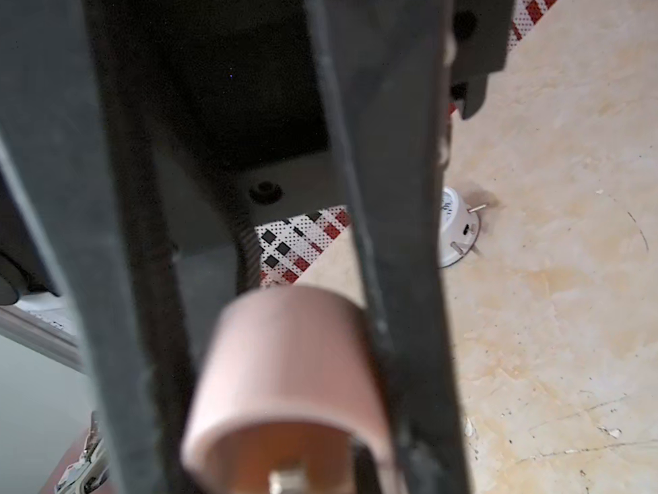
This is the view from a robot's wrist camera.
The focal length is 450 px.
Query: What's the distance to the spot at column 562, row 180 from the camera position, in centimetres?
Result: 47.5
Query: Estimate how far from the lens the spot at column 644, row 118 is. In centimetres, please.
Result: 44.2
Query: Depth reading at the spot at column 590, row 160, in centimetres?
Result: 46.2
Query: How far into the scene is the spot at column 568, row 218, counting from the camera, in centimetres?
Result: 44.1
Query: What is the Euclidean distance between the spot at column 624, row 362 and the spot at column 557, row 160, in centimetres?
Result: 24.1
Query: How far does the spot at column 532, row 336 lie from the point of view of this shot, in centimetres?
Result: 39.6
